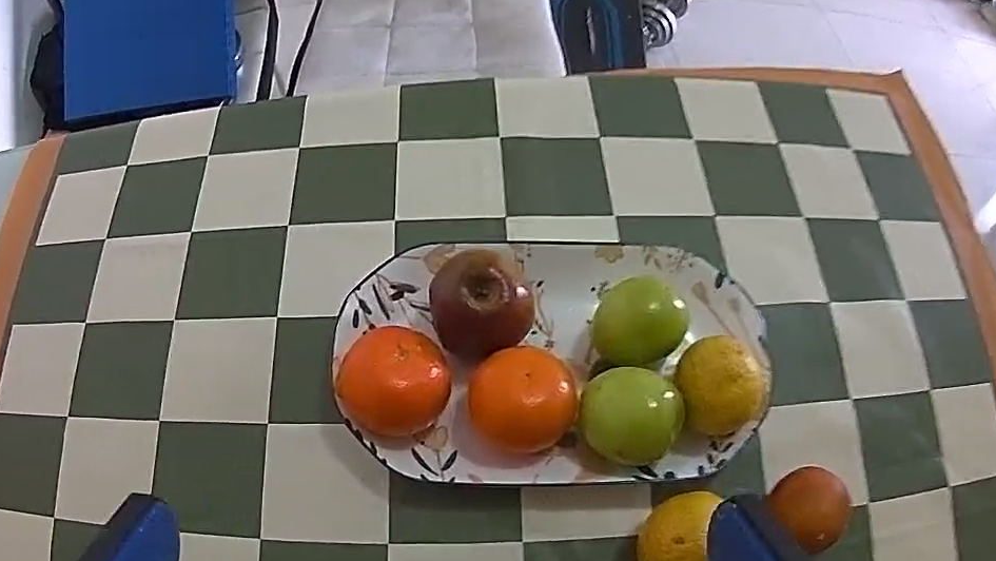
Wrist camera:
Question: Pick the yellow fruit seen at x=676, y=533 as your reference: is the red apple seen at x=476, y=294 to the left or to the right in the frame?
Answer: Left

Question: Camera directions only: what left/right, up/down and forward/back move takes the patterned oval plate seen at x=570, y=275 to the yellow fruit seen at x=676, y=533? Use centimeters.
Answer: Right: 3.6 cm, down: 13.7 cm, back: 11.1 cm

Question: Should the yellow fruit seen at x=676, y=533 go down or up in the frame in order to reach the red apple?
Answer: Up

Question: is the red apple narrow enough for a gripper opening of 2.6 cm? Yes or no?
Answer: No

